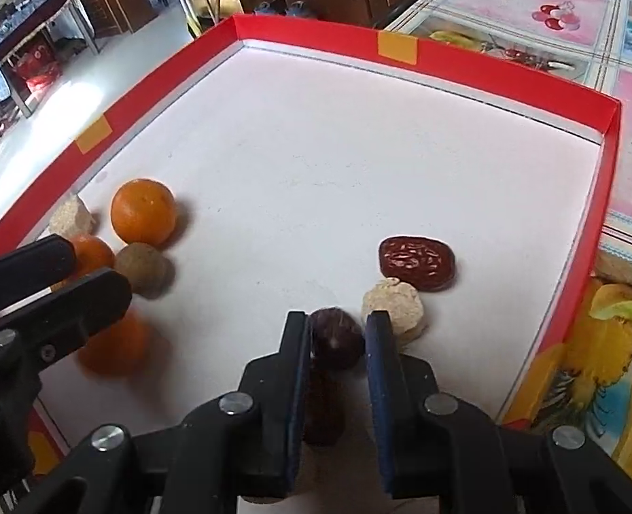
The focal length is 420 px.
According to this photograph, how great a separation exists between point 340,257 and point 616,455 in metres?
0.127

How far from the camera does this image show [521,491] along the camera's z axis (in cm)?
6.5

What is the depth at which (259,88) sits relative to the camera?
240mm

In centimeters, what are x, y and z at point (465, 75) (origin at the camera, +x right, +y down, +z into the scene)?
(7.7, -9.3, 19.1)

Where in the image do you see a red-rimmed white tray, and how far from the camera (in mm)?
(407, 41), 197 mm

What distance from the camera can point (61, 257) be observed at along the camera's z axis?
14.0 cm

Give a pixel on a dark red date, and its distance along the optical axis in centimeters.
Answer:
[335,347], 12.7 centimeters

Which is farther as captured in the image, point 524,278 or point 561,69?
point 561,69

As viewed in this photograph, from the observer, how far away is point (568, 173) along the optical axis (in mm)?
158

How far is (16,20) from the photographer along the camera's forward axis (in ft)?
7.245

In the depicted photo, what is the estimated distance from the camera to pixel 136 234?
0.554 feet

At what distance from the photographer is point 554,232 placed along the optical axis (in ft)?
0.478

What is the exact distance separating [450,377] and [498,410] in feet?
0.065

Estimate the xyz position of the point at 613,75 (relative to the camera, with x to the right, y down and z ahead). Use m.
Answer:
(0.185, -0.108, 0.193)

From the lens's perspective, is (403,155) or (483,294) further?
(403,155)

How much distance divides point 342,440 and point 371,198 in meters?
0.098

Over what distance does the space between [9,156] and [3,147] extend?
299 mm

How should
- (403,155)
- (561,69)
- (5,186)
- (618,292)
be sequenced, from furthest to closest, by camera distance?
1. (5,186)
2. (561,69)
3. (403,155)
4. (618,292)

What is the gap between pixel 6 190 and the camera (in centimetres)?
197.6

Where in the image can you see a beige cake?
(394, 308)
